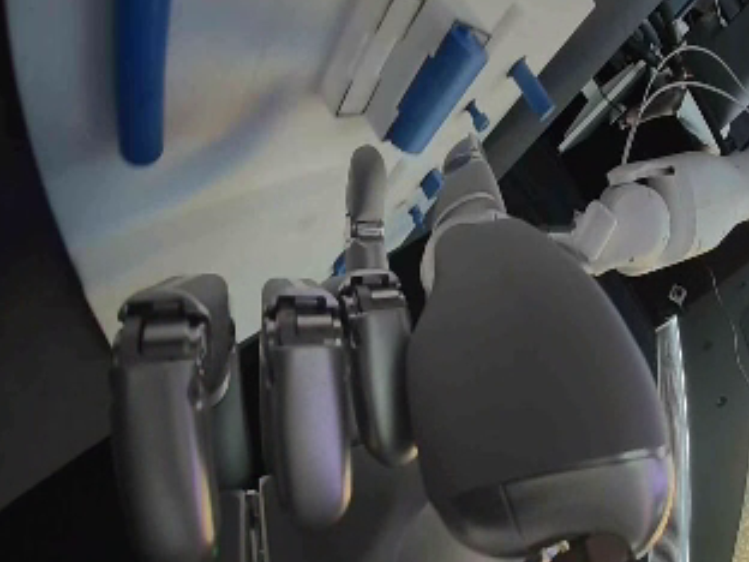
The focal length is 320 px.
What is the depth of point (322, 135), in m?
0.157
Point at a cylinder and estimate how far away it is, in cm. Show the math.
Location: (438, 87)
Edges: (395, 146), (476, 33)
Apparent size = √((476 − 395)² + (146 − 33)²) = 139 px
Physical size ≈ 6.1 cm
Depth = focal length × physical size / apparent size = 320 × 6.1 / 139 = 14.0 cm
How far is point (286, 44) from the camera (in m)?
0.099
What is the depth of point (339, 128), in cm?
16.2
